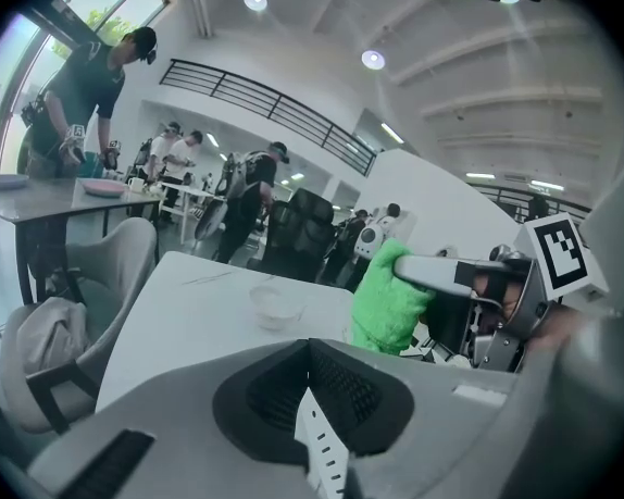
Q1. the depth at the point at (413, 239)?
(A) 184.3 cm (B) 268.8 cm (C) 126.3 cm
A1. B

Q2. Along the viewing direction, how far away is the point at (166, 317)?
(A) 37.3 cm (B) 18.8 cm (C) 74.0 cm (D) 146.8 cm
A2. B

Q3. distance camera the point at (306, 134)
(A) 368.4 cm (B) 168.1 cm
A3. A

Q4. distance from camera to the point at (270, 296)?
(A) 49.9 cm (B) 14.1 cm (C) 21.5 cm (D) 32.7 cm
A4. D

Q5. Please report the distance between the lens and the point at (412, 301).
(A) 25.9 cm (B) 14.4 cm
A5. B

Q6. Which one's nearer, the point at (189, 342) or the point at (254, 115)?
(A) the point at (189, 342) (B) the point at (254, 115)
A6. A

Q7. I need the actual distance from the point at (306, 134) to the point at (254, 115), not the on-screen one.
(A) 130.9 cm (B) 214.2 cm
A7. A

